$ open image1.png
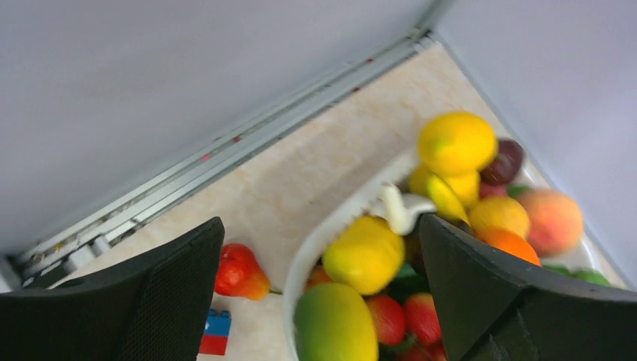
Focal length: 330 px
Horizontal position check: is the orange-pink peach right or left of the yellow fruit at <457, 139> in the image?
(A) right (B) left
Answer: A
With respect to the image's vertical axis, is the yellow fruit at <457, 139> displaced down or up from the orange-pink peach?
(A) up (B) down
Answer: A
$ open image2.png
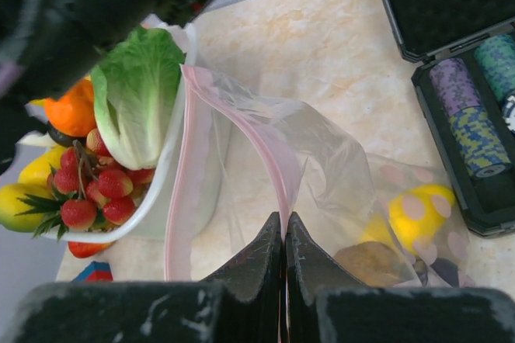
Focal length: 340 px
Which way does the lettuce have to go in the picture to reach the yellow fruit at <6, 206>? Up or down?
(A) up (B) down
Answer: B
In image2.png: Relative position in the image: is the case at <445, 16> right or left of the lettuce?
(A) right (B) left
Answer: A
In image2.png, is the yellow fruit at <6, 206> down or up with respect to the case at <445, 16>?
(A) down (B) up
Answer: A
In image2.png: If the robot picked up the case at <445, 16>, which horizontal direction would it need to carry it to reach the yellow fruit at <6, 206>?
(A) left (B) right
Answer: A
